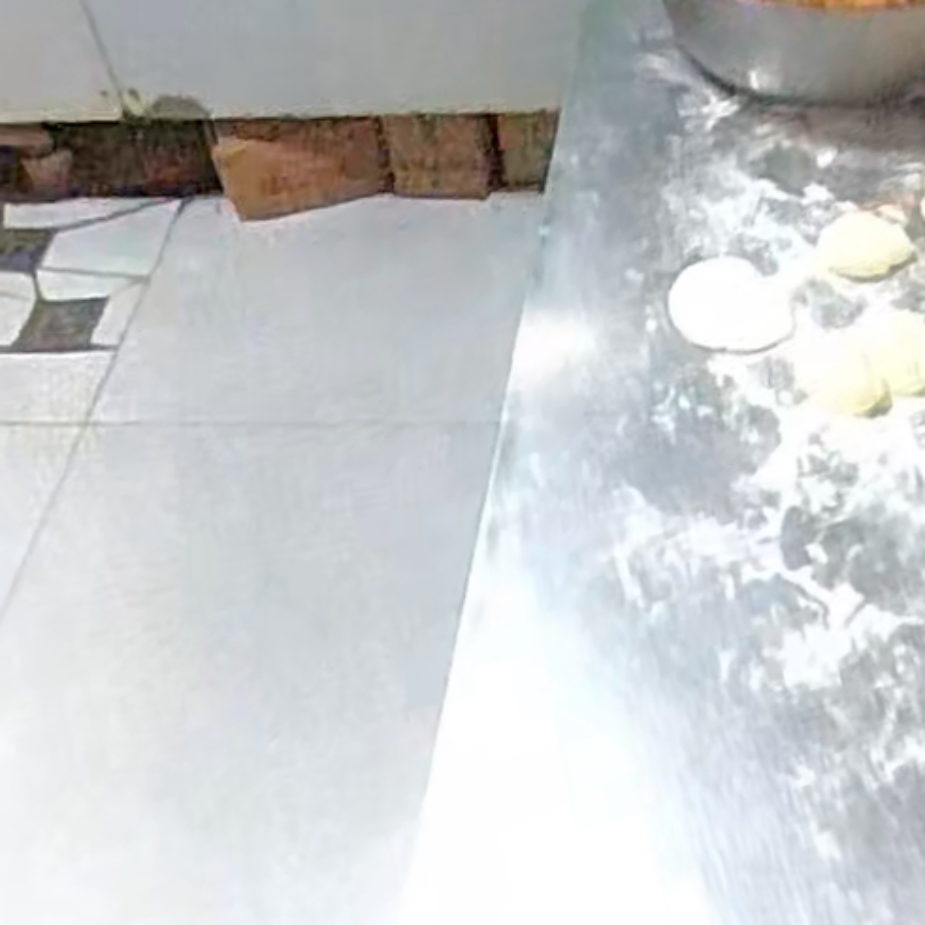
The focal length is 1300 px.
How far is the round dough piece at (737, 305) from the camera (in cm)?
75.2
